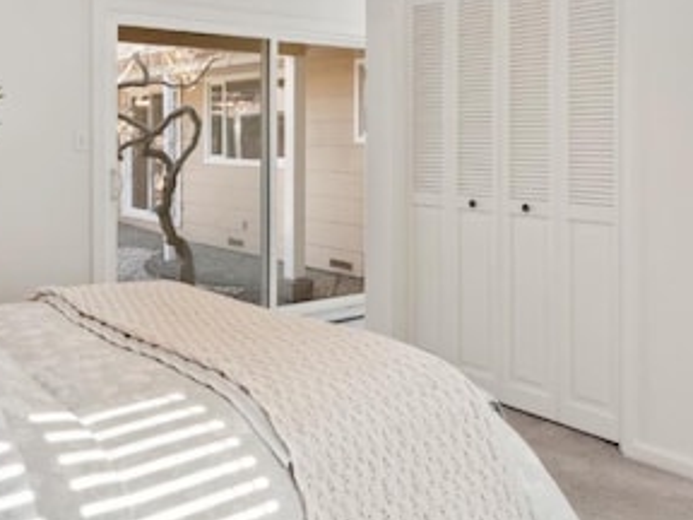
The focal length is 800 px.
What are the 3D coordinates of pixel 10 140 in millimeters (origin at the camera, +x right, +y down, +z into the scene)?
(-1715, -605, 3929)

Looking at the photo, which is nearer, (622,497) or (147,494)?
(147,494)

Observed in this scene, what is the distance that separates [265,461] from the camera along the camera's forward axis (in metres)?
1.58

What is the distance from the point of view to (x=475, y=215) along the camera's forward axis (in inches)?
155

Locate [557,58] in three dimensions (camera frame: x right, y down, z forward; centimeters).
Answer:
(90, -88, 350)

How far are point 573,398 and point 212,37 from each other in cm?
289

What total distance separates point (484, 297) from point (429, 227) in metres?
0.47

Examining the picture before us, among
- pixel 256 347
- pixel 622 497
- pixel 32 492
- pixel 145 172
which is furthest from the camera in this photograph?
pixel 145 172

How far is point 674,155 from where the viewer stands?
3156mm

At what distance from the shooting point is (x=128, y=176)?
4.53 m

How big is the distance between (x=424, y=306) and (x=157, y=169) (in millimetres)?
1763

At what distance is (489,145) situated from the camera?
3.83 metres

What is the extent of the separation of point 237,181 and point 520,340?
7.11 ft

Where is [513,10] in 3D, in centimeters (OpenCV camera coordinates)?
(75, -113, 362)

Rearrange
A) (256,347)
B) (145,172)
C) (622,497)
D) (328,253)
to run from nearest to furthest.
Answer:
(256,347), (622,497), (145,172), (328,253)

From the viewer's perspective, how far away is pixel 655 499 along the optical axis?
3.02m

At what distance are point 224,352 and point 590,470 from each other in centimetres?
184

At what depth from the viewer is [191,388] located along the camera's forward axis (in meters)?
1.74

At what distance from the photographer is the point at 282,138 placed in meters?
5.38

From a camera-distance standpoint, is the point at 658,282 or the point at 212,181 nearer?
the point at 658,282

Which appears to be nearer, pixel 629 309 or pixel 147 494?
pixel 147 494

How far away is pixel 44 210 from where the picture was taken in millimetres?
4092

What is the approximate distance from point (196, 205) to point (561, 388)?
2425 millimetres
